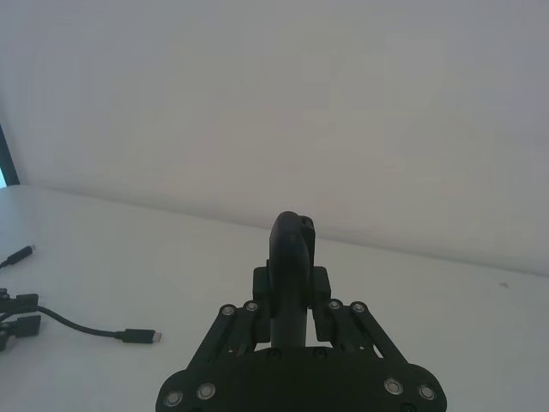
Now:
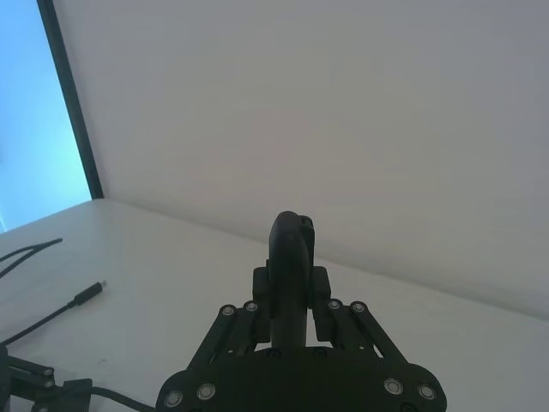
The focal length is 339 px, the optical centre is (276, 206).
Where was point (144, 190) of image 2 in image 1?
[63, 174]
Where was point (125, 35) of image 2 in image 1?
[39, 32]
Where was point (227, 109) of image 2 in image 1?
[139, 101]
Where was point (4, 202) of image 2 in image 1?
out of view
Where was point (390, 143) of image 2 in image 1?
[266, 129]
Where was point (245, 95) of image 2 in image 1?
[154, 90]
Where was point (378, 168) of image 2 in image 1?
[259, 148]
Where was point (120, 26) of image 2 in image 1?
[33, 23]
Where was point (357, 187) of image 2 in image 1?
[245, 163]
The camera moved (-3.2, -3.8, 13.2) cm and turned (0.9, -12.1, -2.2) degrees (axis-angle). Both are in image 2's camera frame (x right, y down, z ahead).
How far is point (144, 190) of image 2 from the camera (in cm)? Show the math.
Same point in image 1: (63, 174)
Lens distortion: small
Corrected for the turn = (63, 174) rotated by (-0.9, 12.1, 2.2) degrees = (154, 176)
Parallax in y = 176 - 190 = -14 px
Pixels from centre = 176 - 206 = -30 px
Depth = (focal length × move down - pixels from centre × move ahead) / parallax = (339 × (-3.8) - (-30) × 13.2) / (-14) = (-1288.2 - (-396)) / (-14) = -892.2 / (-14) = 63.7 cm
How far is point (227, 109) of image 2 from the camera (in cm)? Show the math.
Same point in image 1: (139, 101)
Lens distortion: small
Corrected for the turn = (139, 101) rotated by (-0.9, 12.1, 2.2) degrees = (221, 109)
Parallax in x = 221 - 227 = -6 px, too small to triangulate
Depth ≈ 48.1 cm
